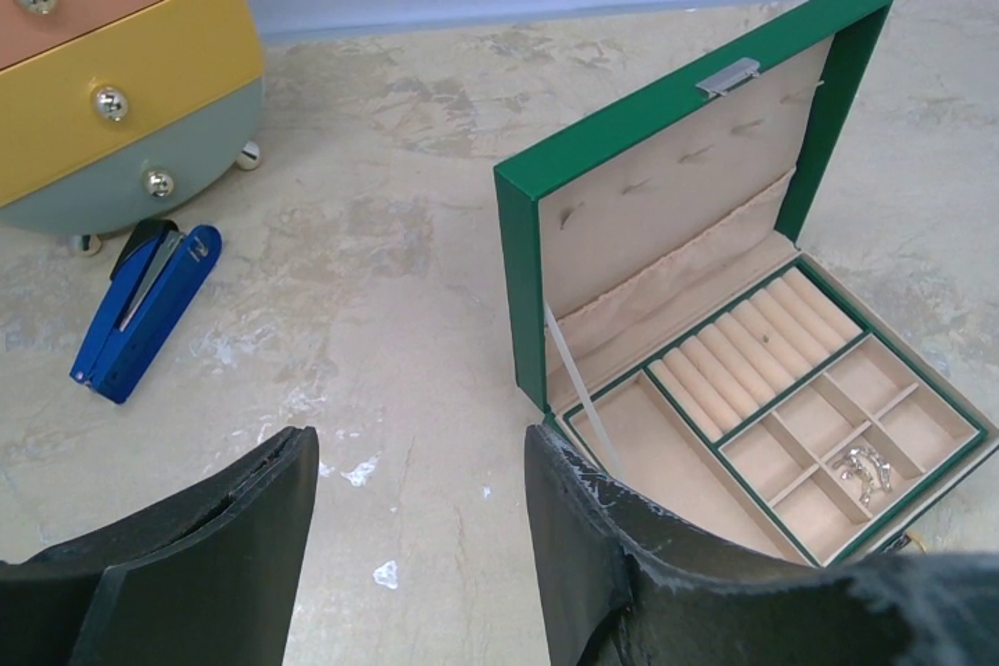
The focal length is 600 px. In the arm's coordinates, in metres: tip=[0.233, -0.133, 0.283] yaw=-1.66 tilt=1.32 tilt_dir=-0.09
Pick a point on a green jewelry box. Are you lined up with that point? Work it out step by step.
Green jewelry box: at (712, 368)
Spot straight below the gripper: (440, 574)
Gap right in the picture: about 0.177 m
Gap up in the picture: about 0.117 m
Picture right, in the arm's axes = (cos(yaw), sin(yaw)) = (cos(-1.66), sin(-1.66)) = (-0.089, -0.996)
Picture up, in the arm's axes = (-sin(yaw), cos(yaw)) = (0.996, -0.089)
Move = gap right * picture right + gap up * picture up = 0.177 * (-0.089, -0.996) + 0.117 * (0.996, -0.089) = (0.101, -0.187) m
New position = tip + move = (0.233, -0.133) + (0.101, -0.187) = (0.334, -0.320) m
Length of the move = sqrt(0.101^2 + (-0.187)^2) = 0.213 m
Lined up (within 0.02 m)? 0.213 >= 0.02, so no
